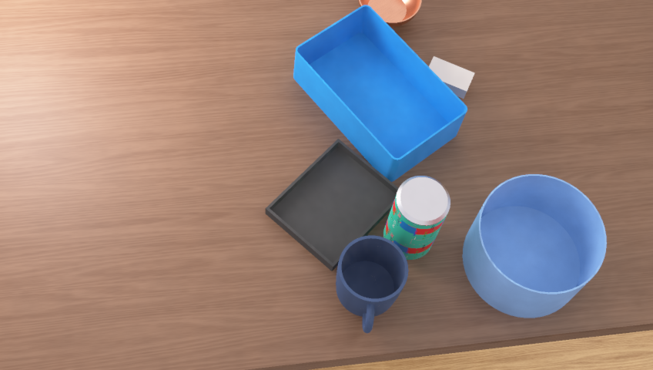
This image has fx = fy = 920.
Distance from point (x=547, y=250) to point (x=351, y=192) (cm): 27.1
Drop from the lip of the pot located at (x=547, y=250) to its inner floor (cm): 9.2
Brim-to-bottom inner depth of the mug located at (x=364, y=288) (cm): 6.9
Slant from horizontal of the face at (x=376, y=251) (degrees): 87
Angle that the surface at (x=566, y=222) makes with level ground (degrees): 90
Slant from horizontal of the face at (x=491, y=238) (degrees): 0
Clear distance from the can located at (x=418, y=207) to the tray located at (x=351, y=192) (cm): 0.9
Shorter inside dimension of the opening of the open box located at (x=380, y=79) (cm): 12.8
